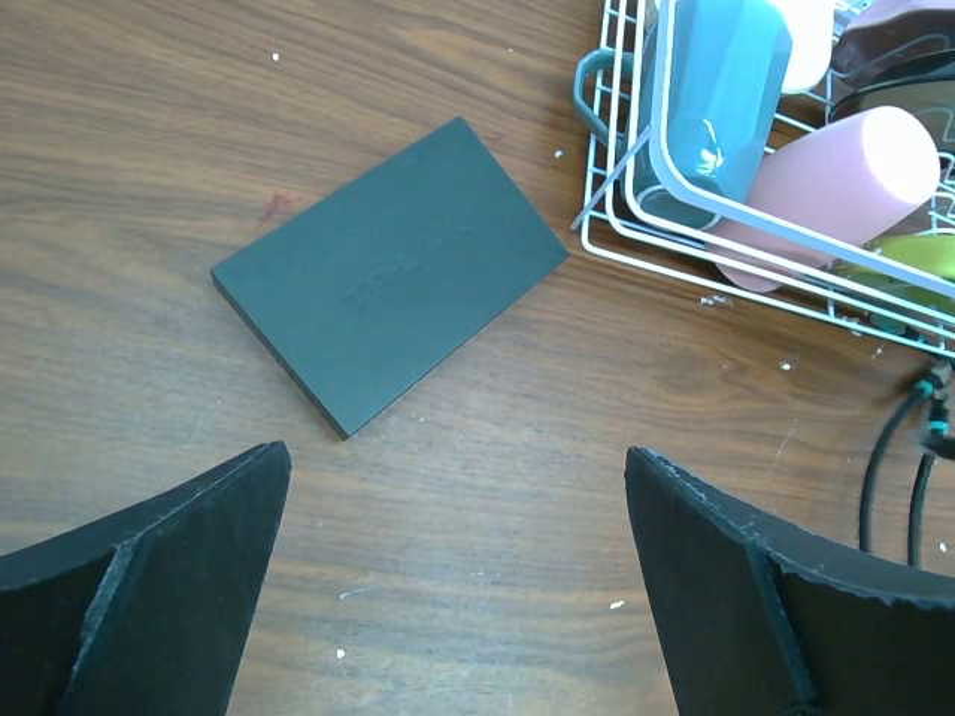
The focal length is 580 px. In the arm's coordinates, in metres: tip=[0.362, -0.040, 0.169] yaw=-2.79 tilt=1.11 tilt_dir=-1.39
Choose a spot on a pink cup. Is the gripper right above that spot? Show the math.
Pink cup: pixel (857, 175)
Where the gripper would land: (368, 481)
Error right in the image ≈ 0.216 m
Error up in the image ≈ 0.145 m
Image right, in the arm's axes = (cos(yaw), sin(yaw)) = (cos(-2.79), sin(-2.79)) = (-0.939, -0.344)
Image up, in the arm's axes = (-sin(yaw), cos(yaw)) = (0.344, -0.939)
Move = error right × image right + error up × image up = 0.216 × (-0.939, -0.344) + 0.145 × (0.344, -0.939) = (-0.153, -0.210) m
Goal = tip + move = (0.362, -0.040) + (-0.153, -0.210) = (0.209, -0.250) m
Distance to move = √((-0.153)² + (-0.210)²) = 0.260 m
Lined up (within 0.02 m)? 0.260 ≥ 0.02, so no
